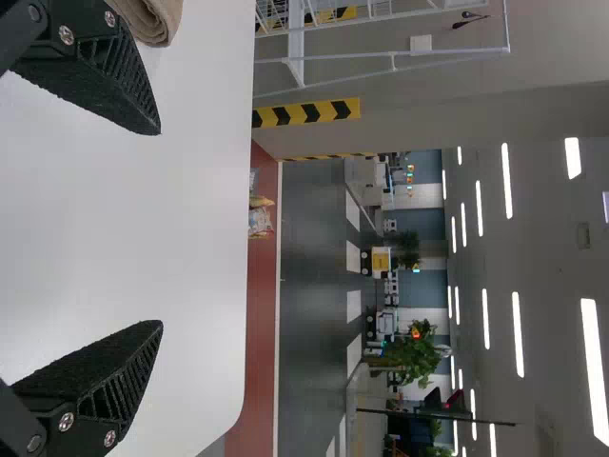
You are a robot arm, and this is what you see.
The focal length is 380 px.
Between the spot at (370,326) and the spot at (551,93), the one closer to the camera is the spot at (551,93).
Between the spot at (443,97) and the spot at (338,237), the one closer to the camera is the spot at (443,97).
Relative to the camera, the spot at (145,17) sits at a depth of 0.33 m.
